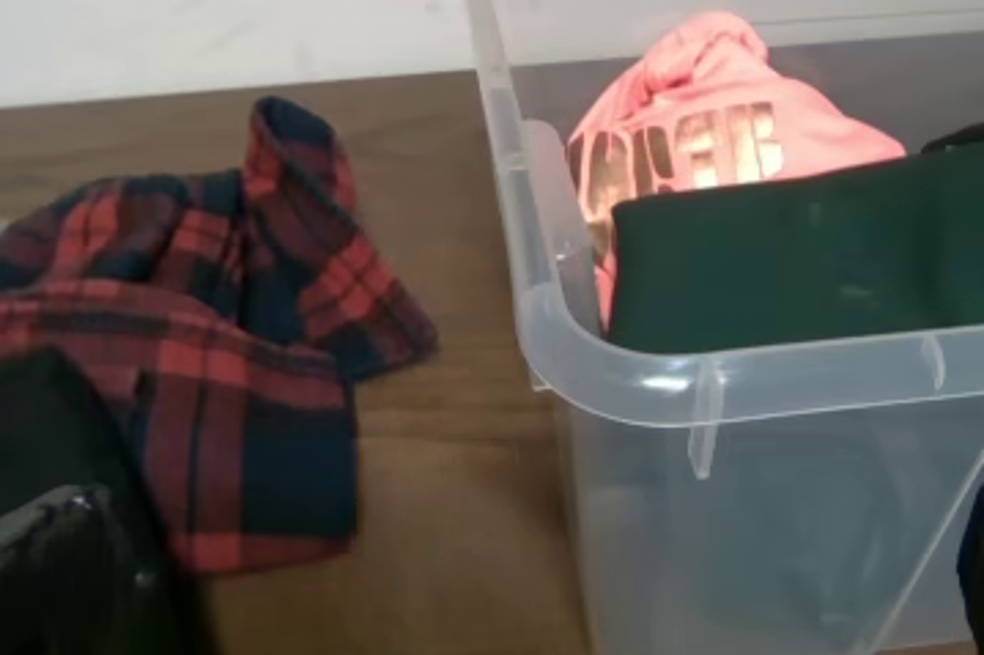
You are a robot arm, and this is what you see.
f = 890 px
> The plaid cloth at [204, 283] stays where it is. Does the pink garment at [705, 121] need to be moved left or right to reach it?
Left
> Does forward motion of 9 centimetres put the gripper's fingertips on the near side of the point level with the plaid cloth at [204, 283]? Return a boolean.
True
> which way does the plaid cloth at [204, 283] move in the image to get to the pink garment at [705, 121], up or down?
Up
